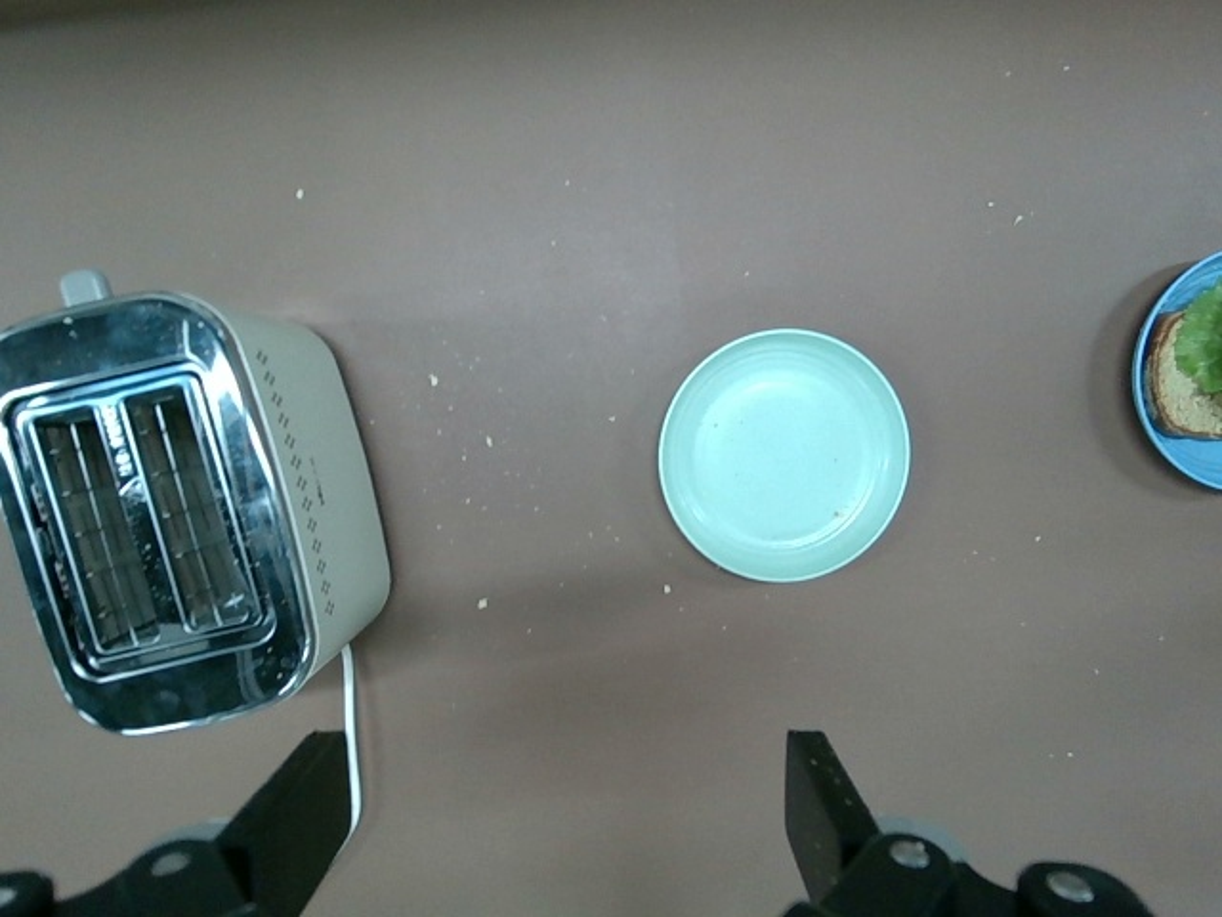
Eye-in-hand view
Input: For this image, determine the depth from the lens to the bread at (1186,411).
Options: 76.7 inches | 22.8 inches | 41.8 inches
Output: 22.8 inches
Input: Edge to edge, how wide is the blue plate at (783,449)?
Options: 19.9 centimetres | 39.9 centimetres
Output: 19.9 centimetres
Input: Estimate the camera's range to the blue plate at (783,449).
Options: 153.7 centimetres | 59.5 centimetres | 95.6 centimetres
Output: 59.5 centimetres
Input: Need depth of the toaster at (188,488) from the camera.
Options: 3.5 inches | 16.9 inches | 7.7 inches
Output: 16.9 inches
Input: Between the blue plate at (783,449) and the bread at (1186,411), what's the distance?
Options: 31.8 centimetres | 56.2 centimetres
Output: 31.8 centimetres
